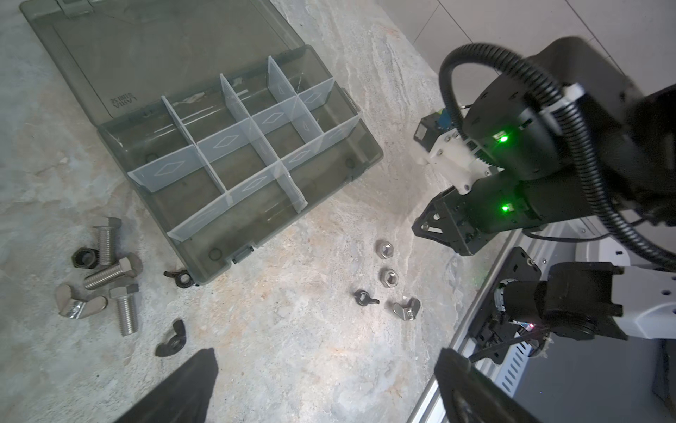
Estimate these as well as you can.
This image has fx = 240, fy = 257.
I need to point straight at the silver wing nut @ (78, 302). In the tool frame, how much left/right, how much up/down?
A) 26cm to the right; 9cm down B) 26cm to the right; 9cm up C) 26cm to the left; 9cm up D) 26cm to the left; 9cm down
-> D
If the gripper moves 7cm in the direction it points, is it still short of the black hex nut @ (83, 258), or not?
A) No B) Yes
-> B
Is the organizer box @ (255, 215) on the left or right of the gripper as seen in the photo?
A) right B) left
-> B
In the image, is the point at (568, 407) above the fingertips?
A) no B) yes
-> A
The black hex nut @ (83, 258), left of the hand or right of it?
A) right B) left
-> B
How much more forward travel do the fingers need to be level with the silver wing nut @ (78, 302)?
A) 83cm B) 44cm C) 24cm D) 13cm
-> D
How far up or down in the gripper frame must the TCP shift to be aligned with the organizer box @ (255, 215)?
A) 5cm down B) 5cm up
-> A
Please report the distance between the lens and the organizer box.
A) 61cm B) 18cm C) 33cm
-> C
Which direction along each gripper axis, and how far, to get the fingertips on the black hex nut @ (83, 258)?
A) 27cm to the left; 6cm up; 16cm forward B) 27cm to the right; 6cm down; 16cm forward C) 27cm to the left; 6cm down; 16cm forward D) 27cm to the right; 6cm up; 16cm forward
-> C
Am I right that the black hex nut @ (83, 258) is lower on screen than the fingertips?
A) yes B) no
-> B
